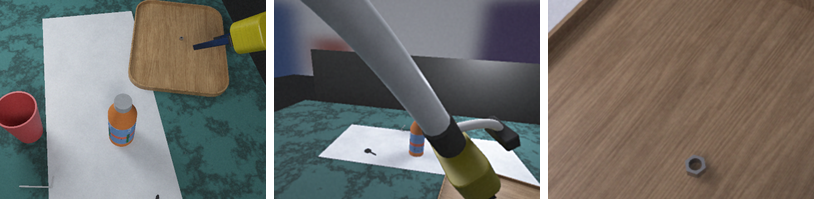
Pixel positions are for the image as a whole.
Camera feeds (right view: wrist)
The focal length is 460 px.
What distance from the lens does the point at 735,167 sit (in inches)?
9.10

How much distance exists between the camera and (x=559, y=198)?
0.231 m

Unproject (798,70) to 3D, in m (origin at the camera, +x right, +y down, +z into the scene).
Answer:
(0.065, -0.016, 0.261)

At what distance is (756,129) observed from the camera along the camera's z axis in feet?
0.795

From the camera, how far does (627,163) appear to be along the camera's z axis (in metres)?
0.238

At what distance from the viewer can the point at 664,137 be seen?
0.804 feet

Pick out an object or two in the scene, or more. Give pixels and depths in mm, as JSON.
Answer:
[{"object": "nut", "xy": [694, 160], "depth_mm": 232}, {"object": "tray", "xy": [622, 195], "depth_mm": 229}]

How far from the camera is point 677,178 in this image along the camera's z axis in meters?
0.231

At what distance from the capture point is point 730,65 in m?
0.268

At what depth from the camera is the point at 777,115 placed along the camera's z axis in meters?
0.246
